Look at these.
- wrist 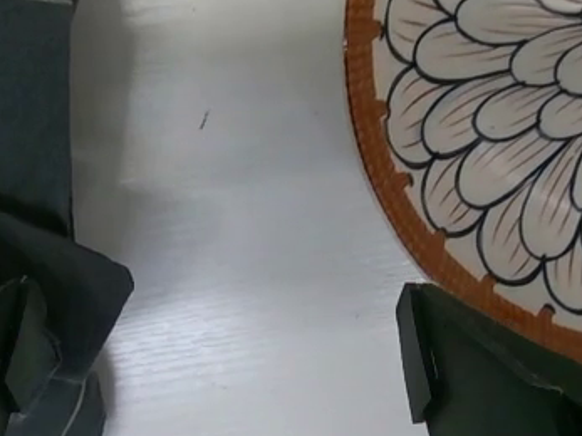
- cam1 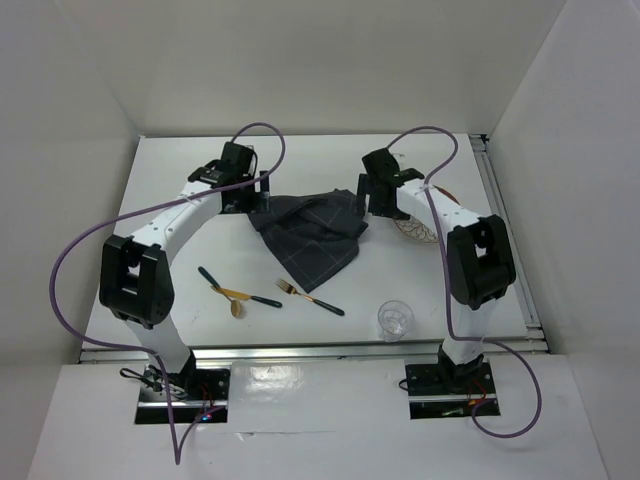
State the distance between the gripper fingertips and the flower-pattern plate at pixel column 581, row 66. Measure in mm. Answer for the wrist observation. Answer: approximately 142mm
